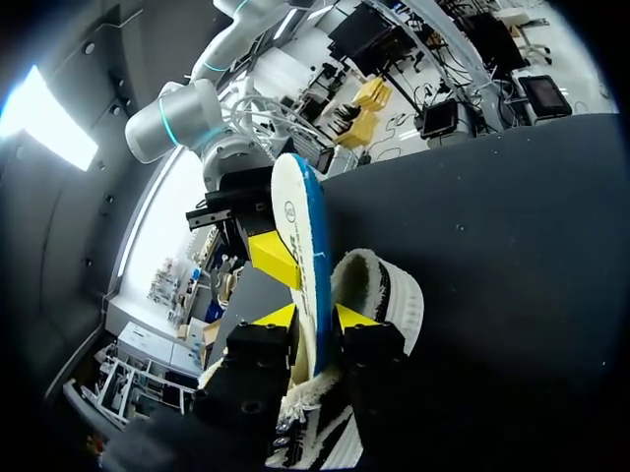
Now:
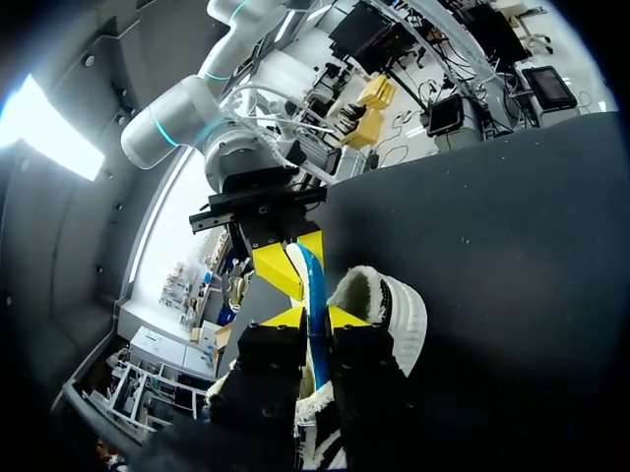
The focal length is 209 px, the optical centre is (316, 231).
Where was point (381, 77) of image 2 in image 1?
[377, 79]
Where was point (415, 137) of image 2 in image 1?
[409, 139]
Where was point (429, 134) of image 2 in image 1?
[423, 136]
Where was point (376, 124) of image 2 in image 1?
[370, 125]
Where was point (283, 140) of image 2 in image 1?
[276, 137]
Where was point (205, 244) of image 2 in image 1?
[194, 240]
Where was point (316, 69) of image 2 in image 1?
[313, 68]
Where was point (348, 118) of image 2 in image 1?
[342, 118]
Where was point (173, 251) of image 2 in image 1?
[163, 246]
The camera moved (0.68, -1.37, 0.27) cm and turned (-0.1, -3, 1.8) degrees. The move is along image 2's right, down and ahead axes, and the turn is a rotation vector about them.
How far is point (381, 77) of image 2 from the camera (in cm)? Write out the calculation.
Same point in image 1: (377, 79)
Lens distortion: too large to triangulate
Depth: about 215.9 cm
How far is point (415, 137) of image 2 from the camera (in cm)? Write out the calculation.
Same point in image 1: (409, 139)
Lens distortion: too large to triangulate
Depth: about 145.4 cm
